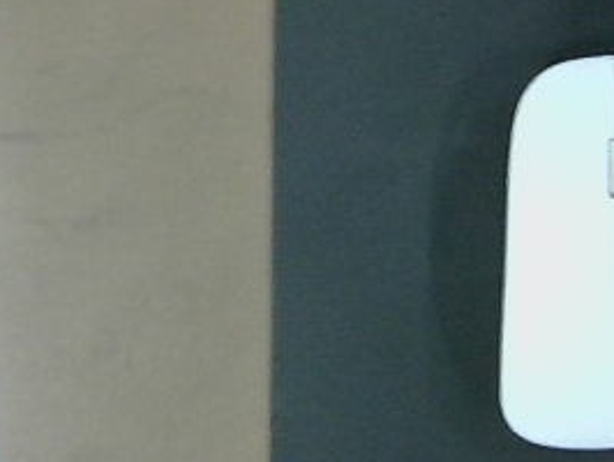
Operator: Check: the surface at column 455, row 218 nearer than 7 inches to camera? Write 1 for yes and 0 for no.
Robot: 0
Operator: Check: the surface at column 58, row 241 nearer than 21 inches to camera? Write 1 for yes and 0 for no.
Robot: 1
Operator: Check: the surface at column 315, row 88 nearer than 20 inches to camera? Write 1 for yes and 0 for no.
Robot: 1
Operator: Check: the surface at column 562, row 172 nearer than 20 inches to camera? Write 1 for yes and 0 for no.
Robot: 1
